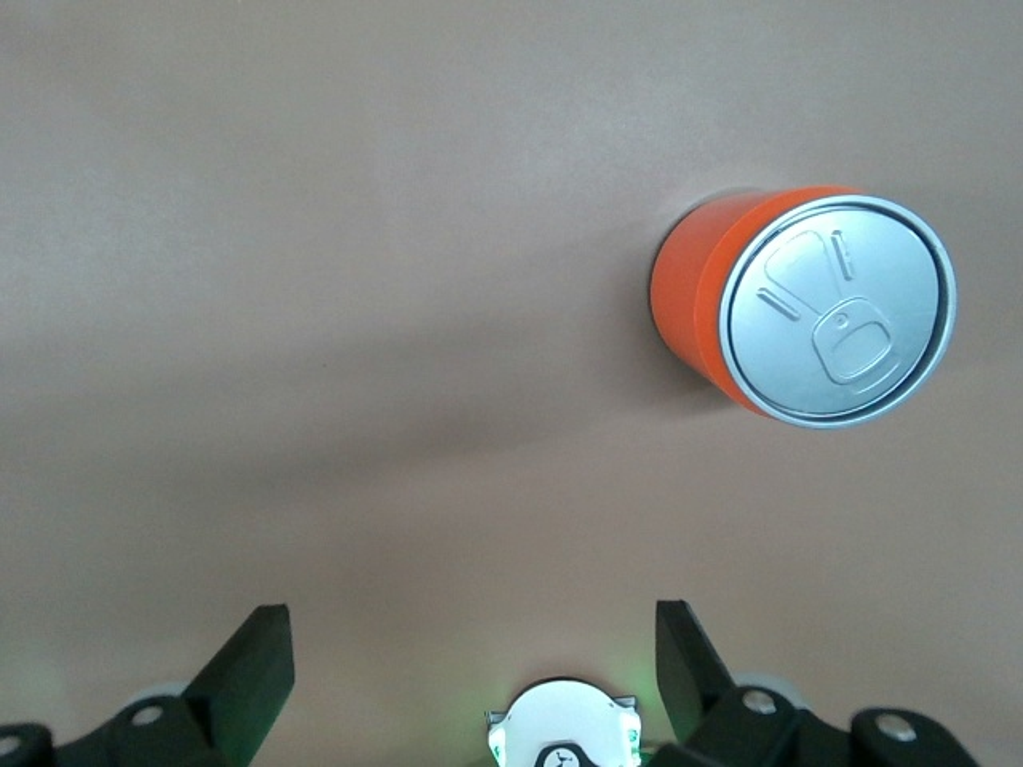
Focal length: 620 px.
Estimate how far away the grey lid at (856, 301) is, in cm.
41.4
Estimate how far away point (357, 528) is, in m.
0.70
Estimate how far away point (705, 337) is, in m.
0.46
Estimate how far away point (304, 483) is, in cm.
68.6
